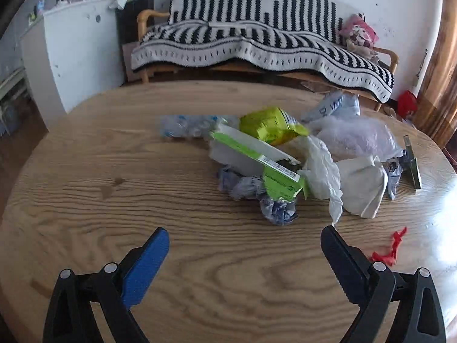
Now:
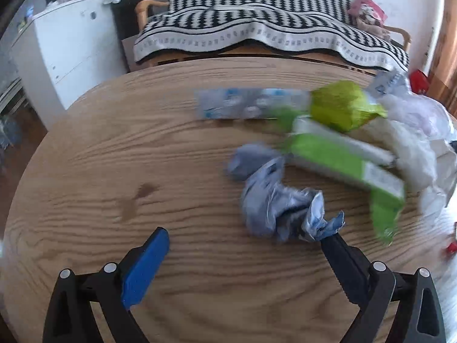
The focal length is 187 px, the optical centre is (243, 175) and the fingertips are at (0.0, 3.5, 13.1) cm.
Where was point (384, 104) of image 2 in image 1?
[320, 124]
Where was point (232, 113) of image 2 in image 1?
[183, 133]
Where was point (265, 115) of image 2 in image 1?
[204, 135]
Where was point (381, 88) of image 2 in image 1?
[323, 110]
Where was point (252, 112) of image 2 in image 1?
[196, 132]
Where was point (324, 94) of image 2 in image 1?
[248, 115]
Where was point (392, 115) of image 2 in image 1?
[325, 134]
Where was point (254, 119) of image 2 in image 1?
[200, 138]
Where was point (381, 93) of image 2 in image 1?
[323, 115]
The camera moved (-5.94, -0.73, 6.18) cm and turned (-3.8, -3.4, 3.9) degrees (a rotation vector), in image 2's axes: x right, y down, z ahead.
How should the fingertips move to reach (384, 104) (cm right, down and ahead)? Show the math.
Match in image 1: (320, 124)
Lens distortion: too large to triangulate
Depth ≈ 18.1 cm
Right of the camera ≈ 18.7 cm
Down from the camera ≈ -9.4 cm
Offset = (right, down, depth) − fingertips = (18.7, -9.4, 18.1) − (0.0, 3.5, 13.1) = (18.7, -12.9, 5.0) cm
Between the fingers? no
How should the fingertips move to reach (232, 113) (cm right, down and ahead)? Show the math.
Match in image 1: (183, 133)
Lens distortion: too large to triangulate
Depth ≈ 17.0 cm
Right of the camera ≈ -1.0 cm
Down from the camera ≈ -5.8 cm
Offset = (right, down, depth) − fingertips = (-1.0, -5.8, 17.0) − (0.0, 3.5, 13.1) = (-1.0, -9.3, 3.9) cm
Between the fingers? no
